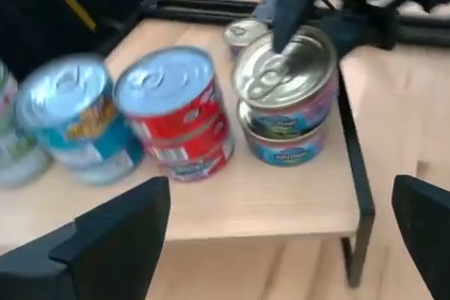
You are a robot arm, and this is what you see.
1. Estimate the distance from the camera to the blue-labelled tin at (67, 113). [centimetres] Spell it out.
twenty-eight centimetres
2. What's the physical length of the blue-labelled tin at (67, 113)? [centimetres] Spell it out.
eleven centimetres
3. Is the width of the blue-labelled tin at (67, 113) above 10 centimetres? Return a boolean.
false
